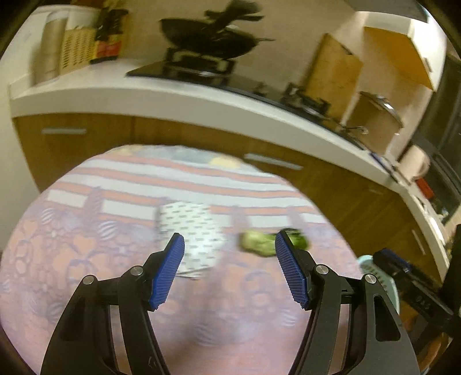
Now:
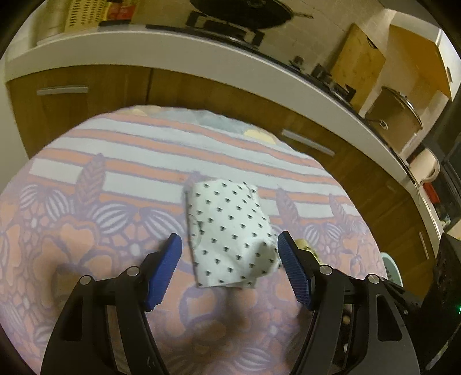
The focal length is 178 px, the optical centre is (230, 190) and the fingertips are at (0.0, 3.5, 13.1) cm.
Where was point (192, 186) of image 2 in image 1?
[160, 207]
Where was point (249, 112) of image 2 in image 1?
[215, 142]
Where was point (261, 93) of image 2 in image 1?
[221, 127]
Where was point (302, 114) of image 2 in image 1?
[261, 139]
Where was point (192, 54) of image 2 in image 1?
[162, 102]
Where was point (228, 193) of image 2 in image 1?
[187, 212]
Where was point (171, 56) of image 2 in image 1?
[146, 105]
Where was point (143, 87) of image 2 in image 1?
[128, 129]
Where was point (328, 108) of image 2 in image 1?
[287, 130]
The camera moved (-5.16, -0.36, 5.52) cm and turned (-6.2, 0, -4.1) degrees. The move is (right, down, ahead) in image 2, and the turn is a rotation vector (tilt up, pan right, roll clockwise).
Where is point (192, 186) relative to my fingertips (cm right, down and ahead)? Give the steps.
Same point in image 1: (160, 207)
Lens distortion: too large to triangulate
Depth by eye ≈ 14.7 cm
Right of the camera = (x − centre x) × depth / focal length = (192 − 230) × 14.7 / 178 = -3.1 cm
Down from the camera = (y − centre y) × depth / focal length = (186 − 190) × 14.7 / 178 = -0.3 cm
From the fingertips = (right, down, depth) − fingertips = (-3.1, -0.3, 14.7) − (0.0, 3.5, 13.1) = (-3.1, -3.8, 1.6) cm
Between the fingers? no
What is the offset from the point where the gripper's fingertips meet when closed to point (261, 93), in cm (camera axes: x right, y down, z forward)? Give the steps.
Same point in image 1: (221, 127)
Lens distortion: too large to triangulate
Depth by eye ≈ 22.5 cm
Right of the camera ≈ 4.4 cm
Down from the camera ≈ -14.0 cm
From the fingertips = (right, down, depth) − fingertips = (4.4, -14.0, 22.5) − (0.0, 3.5, 13.1) = (4.4, -17.5, 9.4) cm
Between the fingers? no
